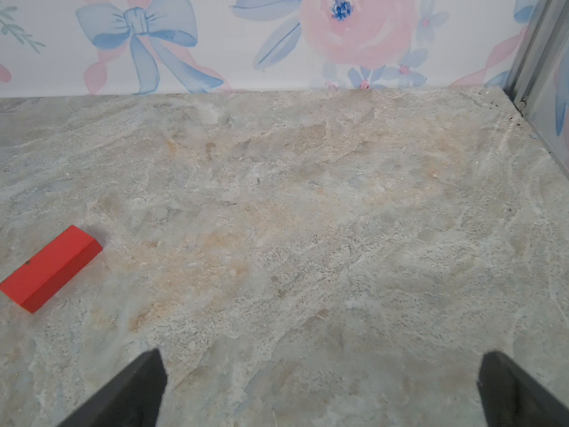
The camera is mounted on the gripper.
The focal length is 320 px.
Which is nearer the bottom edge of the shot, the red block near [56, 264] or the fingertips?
The fingertips
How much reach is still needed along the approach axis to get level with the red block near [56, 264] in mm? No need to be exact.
136 mm
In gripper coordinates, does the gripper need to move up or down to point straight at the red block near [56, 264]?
Down
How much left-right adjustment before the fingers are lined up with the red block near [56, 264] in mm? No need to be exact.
Left: 213 mm
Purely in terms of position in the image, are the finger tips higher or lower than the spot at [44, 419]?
Higher
